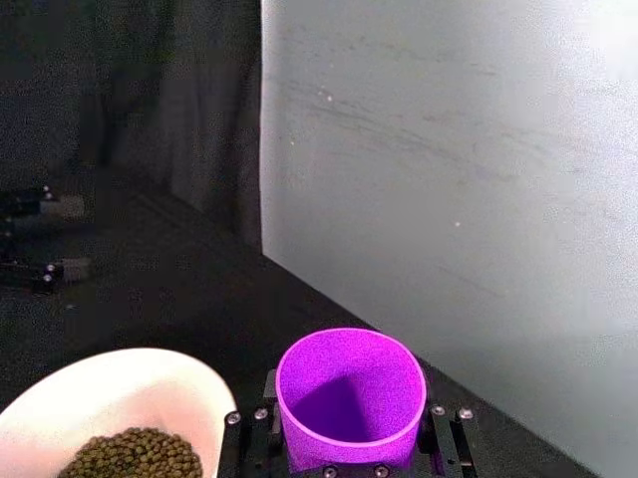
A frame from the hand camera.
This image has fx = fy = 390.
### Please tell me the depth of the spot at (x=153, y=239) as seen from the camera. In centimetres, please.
55.9 centimetres

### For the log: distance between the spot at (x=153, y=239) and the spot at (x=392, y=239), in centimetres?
42.9 centimetres

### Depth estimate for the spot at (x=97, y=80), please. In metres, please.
0.730 metres

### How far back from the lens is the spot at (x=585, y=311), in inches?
22.3 inches

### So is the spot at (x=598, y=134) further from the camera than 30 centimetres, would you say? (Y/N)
Y

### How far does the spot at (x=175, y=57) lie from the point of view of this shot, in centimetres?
78.2 centimetres

